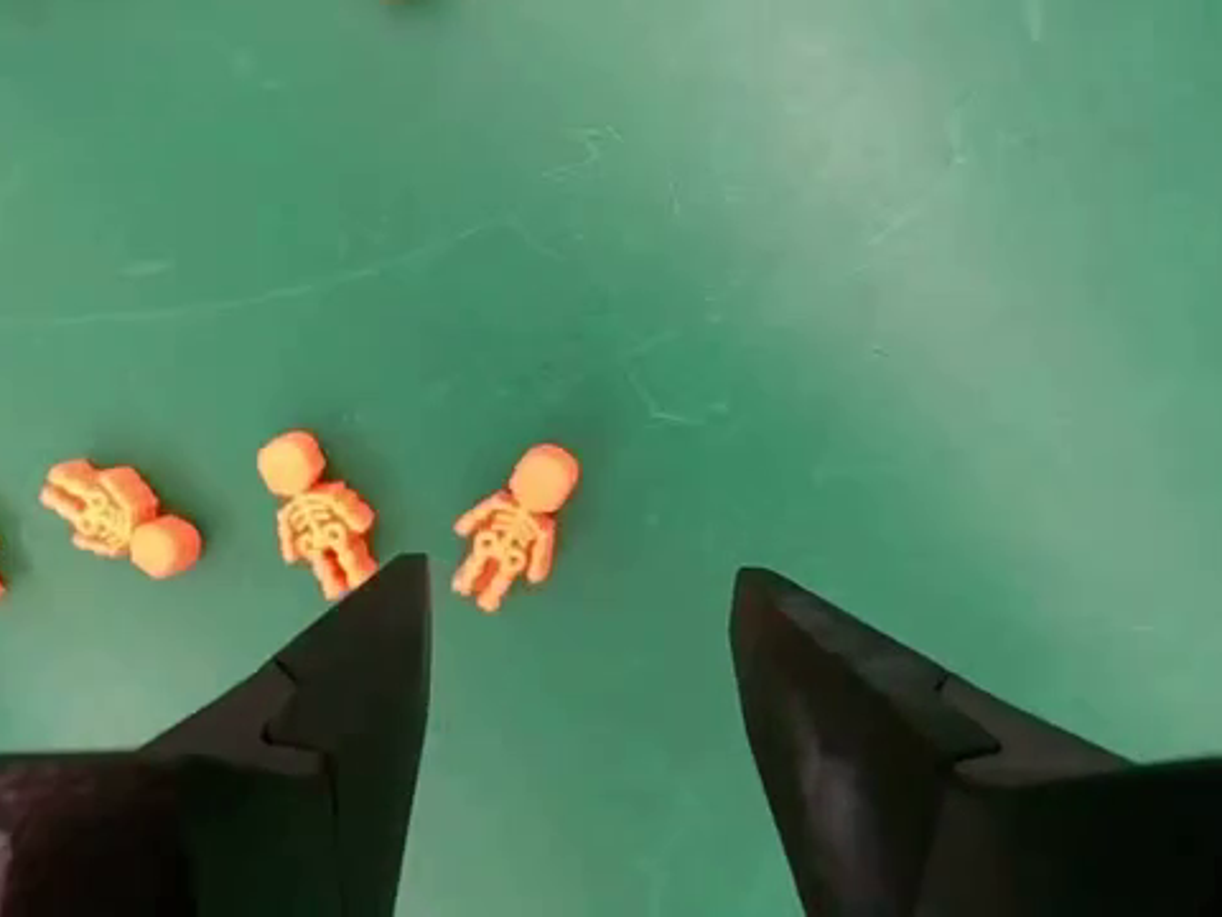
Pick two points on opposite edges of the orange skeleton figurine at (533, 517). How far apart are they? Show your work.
Real size ≈ 3.5 cm
Endpoints: (456, 592), (577, 475)
Apparent size = √((577 − 456)² + (592 − 475)²) = 168 px
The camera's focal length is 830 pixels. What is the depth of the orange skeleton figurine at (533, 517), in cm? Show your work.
Distance = focal length × real size / apparent size = 830 × 3.5 / 168 = 17.3 cm
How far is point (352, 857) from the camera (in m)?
0.070
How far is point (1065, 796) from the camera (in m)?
0.049
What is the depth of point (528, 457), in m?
0.166
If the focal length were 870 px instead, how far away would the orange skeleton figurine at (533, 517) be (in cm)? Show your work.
Distance = focal length × real size / apparent size = 870 × 3.5 / 168 = 18.1 cm
